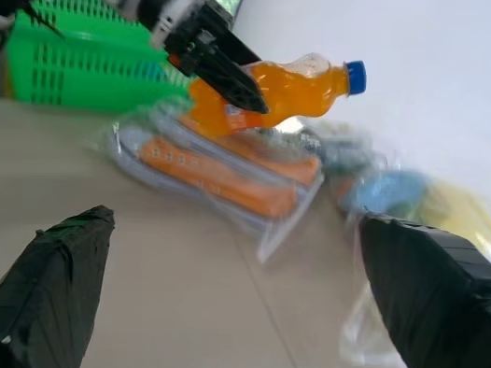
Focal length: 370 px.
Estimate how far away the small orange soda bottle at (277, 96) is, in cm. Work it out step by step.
Real size ≈ 5.5 cm
Opposite edges: (272, 62), (282, 120)
Size in the image = √((282 - 272)² + (120 - 62)²) = 59 px
Distance from the camera = focal length × real size / size in the image = 370 × 5.5 / 59 = 34.5 cm
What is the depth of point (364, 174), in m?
0.549
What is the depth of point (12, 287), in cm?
6.2
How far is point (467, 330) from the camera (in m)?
0.063
